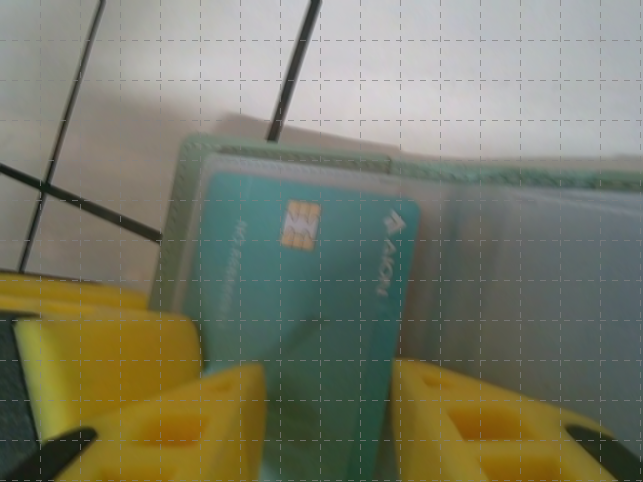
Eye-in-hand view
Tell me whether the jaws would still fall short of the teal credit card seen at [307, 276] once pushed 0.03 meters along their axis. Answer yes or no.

No

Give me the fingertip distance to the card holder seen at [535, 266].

0.051 meters

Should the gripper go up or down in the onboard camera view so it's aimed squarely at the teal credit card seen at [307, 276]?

Up

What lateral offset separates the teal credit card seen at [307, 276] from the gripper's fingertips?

Left: 0.004 meters

